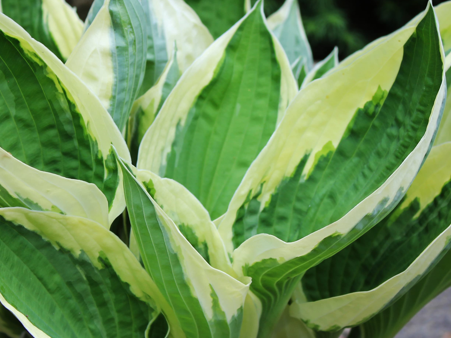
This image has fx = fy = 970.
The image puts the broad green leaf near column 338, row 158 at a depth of 516 mm.
